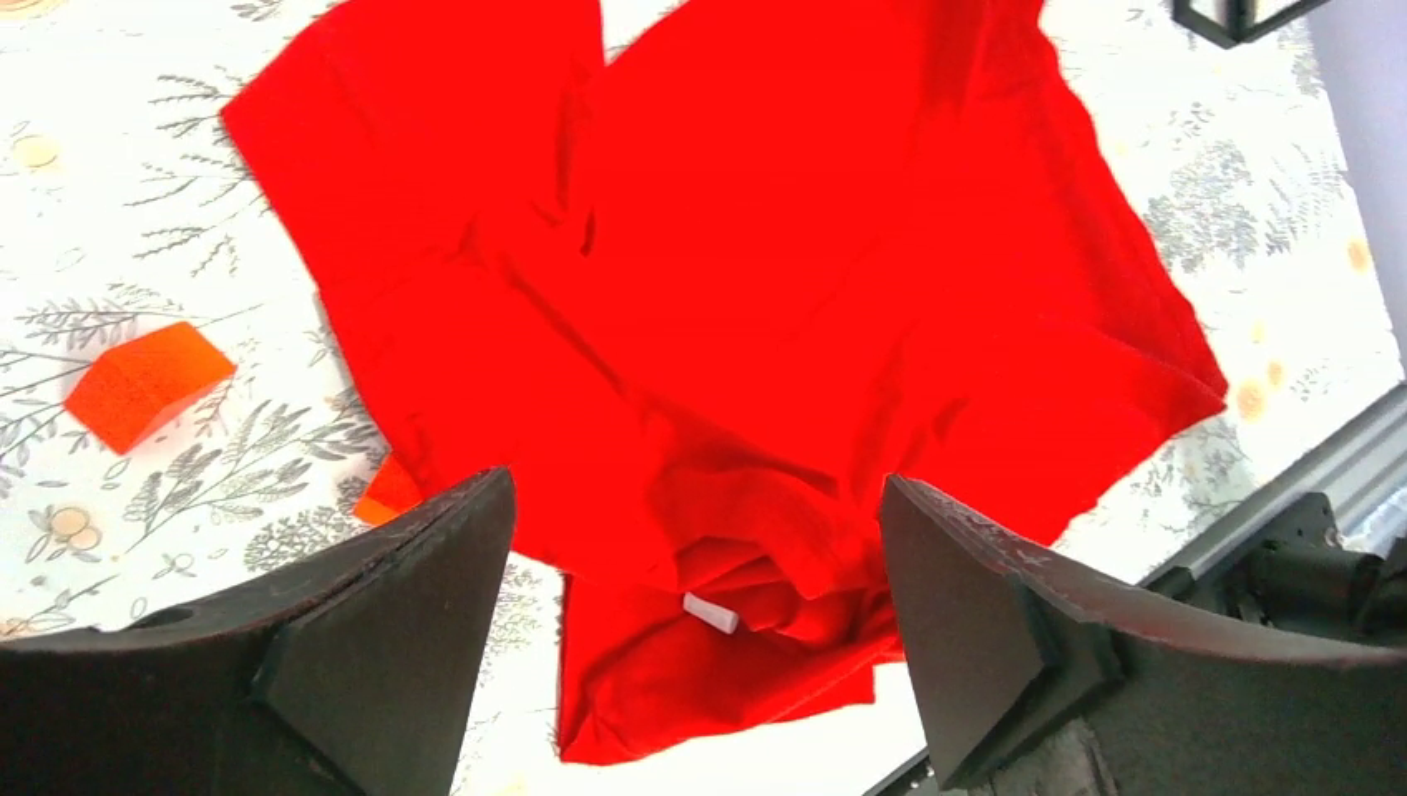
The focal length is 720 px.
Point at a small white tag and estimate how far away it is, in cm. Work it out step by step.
Position in the image: (710, 612)
Edge pixels: (684, 603), (736, 625)
Span in pixels = sqrt((736 - 684)^2 + (625 - 603)^2) = 56 px
Physical span: about 2.6 cm
Depth = focal length * physical span / span in pixels = 720 * 2.6 / 56 = 33.4 cm
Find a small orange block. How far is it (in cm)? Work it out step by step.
Position in the image: (153, 373)
Edge pixels: (119, 345), (173, 418)
Span in pixels = sqrt((173 - 119)^2 + (418 - 345)^2) = 91 px
Physical span: about 2.9 cm
Depth = focal length * physical span / span in pixels = 720 * 2.9 / 91 = 22.9 cm
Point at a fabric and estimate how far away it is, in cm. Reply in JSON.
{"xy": [740, 272], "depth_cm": 35.6}
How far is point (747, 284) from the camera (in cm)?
35.7
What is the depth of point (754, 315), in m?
0.357
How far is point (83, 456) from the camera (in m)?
0.247
